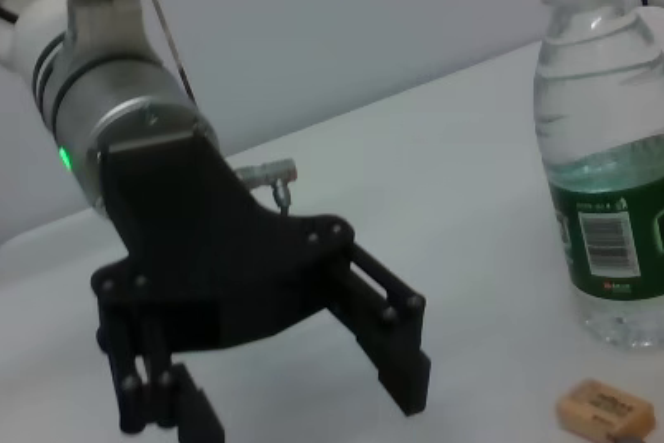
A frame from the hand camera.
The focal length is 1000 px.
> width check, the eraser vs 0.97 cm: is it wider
Yes
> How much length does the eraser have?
Approximately 3.6 cm
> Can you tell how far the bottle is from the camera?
Approximately 40.4 cm
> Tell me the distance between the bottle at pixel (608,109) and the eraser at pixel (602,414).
Approximately 12.1 cm
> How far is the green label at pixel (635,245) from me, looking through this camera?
Approximately 41.9 cm
